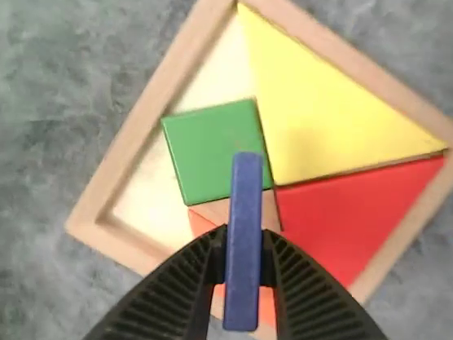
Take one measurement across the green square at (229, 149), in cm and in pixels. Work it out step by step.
Real size ≈ 3.8 cm
Opposite edges: (172, 162), (264, 142)
Size in the image = √((264 - 172)² + (162 - 142)²) = 94 px
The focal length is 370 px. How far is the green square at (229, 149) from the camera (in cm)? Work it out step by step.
Distance from the camera = focal length × real size / size in the image = 370 × 3.8 / 94 = 15.0 cm
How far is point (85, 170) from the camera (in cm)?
16.1
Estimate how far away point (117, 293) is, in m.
0.17
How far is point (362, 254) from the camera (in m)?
0.15
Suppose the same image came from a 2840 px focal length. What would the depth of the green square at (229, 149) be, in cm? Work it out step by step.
Distance from the camera = focal length × real size / size in the image = 2840 × 3.8 / 94 = 114.8 cm
